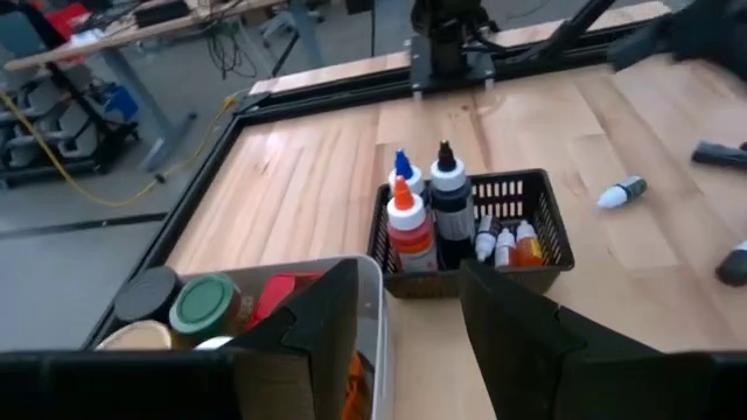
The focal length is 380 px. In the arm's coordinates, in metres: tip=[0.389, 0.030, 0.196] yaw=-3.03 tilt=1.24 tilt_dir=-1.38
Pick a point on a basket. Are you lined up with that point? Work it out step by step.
Basket: pixel (511, 194)
Where the gripper would land if it went straight down: below the picture
Offset right in the picture ~ 0.083 m
Offset up in the picture ~ 0.211 m
Picture right, in the arm's axes = (cos(yaw), sin(yaw)) = (cos(-3.03), sin(-3.03)) = (-0.994, -0.111)
Picture up, in the arm's axes = (-sin(yaw), cos(yaw)) = (0.111, -0.994)
Move = offset right * picture right + offset up * picture up = 0.083 * (-0.994, -0.111) + 0.211 * (0.111, -0.994) = (-0.059, -0.219) m
New position = tip + move = (0.389, 0.030) + (-0.059, -0.219) = (0.330, -0.189) m
Distance to move = sqrt((-0.059)**2 + (-0.219)**2) = 0.227 m
Lined up (within 0.02 m)? 0.227 >= 0.02, so no
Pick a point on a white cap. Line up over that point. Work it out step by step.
White cap: pixel (447, 181)
Where the gripper would land if it went straight down: below the picture
Offset right in the picture ~ 0.023 m
Offset up in the picture ~ 0.173 m
Picture right, in the arm's axes = (cos(yaw), sin(yaw)) = (cos(-3.03), sin(-3.03)) = (-0.994, -0.111)
Picture up, in the arm's axes = (-sin(yaw), cos(yaw)) = (0.111, -0.994)
Move = offset right * picture right + offset up * picture up = 0.023 * (-0.994, -0.111) + 0.173 * (0.111, -0.994) = (-0.004, -0.175) m
New position = tip + move = (0.389, 0.030) + (-0.004, -0.175) = (0.385, -0.145) m
Distance to move = sqrt((-0.004)**2 + (-0.175)**2) = 0.175 m
Lined up before the move (within 0.02 m)? 0.175 >= 0.02, so no
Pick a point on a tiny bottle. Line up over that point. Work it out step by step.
Tiny bottle: pixel (507, 243)
Where the gripper would land if it went straight down: below the picture
Offset right in the picture ~ 0.067 m
Offset up in the picture ~ 0.169 m
Picture right, in the arm's axes = (cos(yaw), sin(yaw)) = (cos(-3.03), sin(-3.03)) = (-0.994, -0.111)
Picture up, in the arm's axes = (-sin(yaw), cos(yaw)) = (0.111, -0.994)
Move = offset right * picture right + offset up * picture up = 0.067 * (-0.994, -0.111) + 0.169 * (0.111, -0.994) = (-0.048, -0.175) m
New position = tip + move = (0.389, 0.030) + (-0.048, -0.175) = (0.341, -0.145) m
Distance to move = sqrt((-0.048)**2 + (-0.175)**2) = 0.181 m
Lined up before the move (within 0.02 m)? 0.181 >= 0.02, so no
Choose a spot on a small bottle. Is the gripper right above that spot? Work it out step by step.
Small bottle: pixel (628, 190)
Where the gripper would land if it went straight down: below the picture
Offset right in the picture ~ 0.188 m
Offset up in the picture ~ 0.209 m
Picture right, in the arm's axes = (cos(yaw), sin(yaw)) = (cos(-3.03), sin(-3.03)) = (-0.994, -0.111)
Picture up, in the arm's axes = (-sin(yaw), cos(yaw)) = (0.111, -0.994)
Move = offset right * picture right + offset up * picture up = 0.188 * (-0.994, -0.111) + 0.209 * (0.111, -0.994) = (-0.164, -0.229) m
New position = tip + move = (0.389, 0.030) + (-0.164, -0.229) = (0.225, -0.199) m
Distance to move = sqrt((-0.164)**2 + (-0.229)**2) = 0.282 m
Lined up (within 0.02 m)? 0.282 >= 0.02, so no
